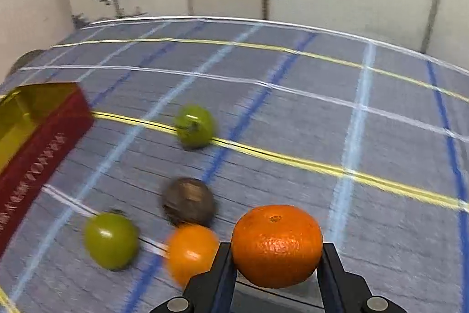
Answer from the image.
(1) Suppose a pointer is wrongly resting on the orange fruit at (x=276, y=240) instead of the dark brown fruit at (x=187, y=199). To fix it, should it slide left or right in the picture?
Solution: Left
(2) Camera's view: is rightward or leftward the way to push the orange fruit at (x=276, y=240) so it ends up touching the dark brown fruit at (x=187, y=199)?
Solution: Leftward
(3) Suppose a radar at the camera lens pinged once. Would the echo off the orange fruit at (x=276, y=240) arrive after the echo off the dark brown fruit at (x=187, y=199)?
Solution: No
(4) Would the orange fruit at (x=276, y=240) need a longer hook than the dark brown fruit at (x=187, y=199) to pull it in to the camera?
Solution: No
